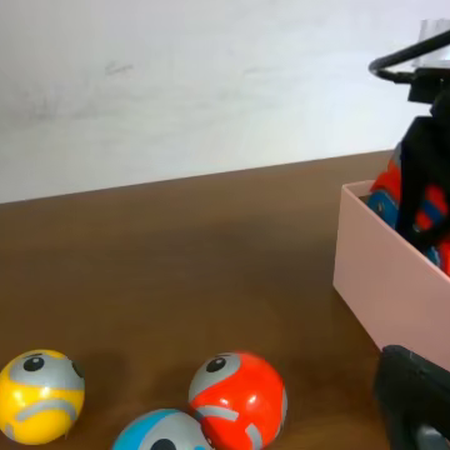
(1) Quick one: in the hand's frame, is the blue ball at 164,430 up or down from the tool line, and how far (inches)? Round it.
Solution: Move 4 inches down.
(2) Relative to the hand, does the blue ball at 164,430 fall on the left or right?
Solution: From what I can see, left.
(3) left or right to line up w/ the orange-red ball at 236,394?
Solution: Hmm, right.
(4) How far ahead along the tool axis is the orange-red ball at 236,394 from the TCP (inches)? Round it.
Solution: Estimated 4 inches.
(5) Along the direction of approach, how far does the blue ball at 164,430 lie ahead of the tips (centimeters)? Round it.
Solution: About 7 centimeters.
